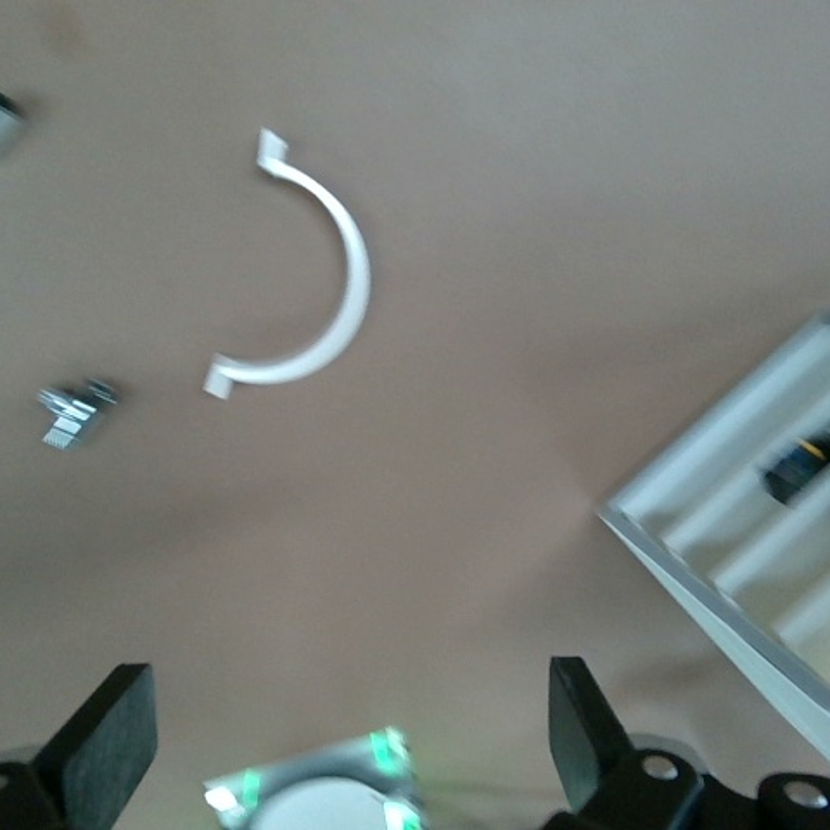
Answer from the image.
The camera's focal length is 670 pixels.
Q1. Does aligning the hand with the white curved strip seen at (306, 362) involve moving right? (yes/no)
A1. No

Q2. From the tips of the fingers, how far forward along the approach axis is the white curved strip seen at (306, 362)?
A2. 14.2 inches

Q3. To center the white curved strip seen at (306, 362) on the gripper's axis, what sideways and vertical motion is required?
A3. Left: 2.4 inches and up: 3.0 inches

